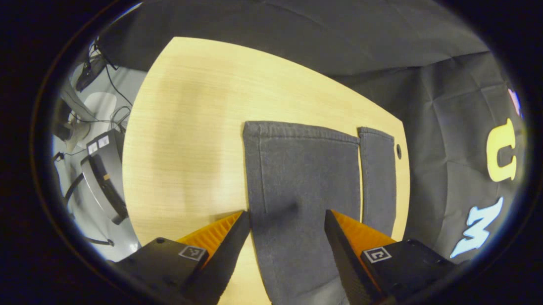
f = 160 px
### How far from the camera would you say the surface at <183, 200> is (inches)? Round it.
approximately 6 in

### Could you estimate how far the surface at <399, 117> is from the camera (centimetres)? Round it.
approximately 72 cm

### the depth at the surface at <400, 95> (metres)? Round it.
approximately 0.73 m

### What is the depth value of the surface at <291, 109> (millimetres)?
approximately 231 mm

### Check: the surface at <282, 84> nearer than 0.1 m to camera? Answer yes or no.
no

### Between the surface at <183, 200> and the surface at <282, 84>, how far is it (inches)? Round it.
approximately 9 in

